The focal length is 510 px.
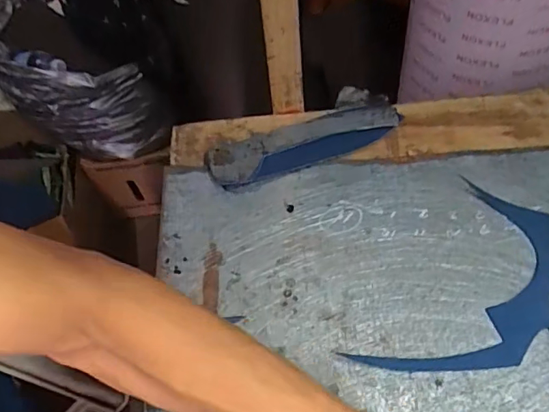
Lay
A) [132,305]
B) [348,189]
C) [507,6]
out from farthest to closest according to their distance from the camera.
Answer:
[507,6] > [348,189] > [132,305]

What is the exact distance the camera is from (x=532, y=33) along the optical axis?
77.4cm

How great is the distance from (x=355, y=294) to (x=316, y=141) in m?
0.190

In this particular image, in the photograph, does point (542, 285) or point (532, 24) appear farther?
point (532, 24)

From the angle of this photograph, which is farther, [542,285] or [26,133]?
[26,133]

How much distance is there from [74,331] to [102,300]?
24 mm

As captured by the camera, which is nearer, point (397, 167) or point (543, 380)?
point (543, 380)

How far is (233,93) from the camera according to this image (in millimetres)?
1375

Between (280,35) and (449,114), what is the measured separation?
217 millimetres

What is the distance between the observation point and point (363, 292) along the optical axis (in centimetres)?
47.3

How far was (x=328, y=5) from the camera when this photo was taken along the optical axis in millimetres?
1344

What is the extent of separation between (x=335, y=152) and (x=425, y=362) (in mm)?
250

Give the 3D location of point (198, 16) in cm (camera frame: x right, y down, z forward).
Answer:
(-19.1, -47.4, 128.1)

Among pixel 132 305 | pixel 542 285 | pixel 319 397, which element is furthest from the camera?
pixel 542 285

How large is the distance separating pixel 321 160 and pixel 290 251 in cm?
11.7

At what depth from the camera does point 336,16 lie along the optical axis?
54.26 inches

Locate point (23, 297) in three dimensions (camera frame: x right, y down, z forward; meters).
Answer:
(-0.122, 0.045, 0.247)

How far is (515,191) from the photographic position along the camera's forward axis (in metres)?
0.526

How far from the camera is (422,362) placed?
433 millimetres

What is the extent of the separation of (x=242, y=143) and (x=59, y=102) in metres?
0.864

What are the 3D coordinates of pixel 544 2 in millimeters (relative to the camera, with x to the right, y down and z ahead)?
(388, -292, 730)

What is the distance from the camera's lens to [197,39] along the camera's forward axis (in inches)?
51.38

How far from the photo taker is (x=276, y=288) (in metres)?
0.483
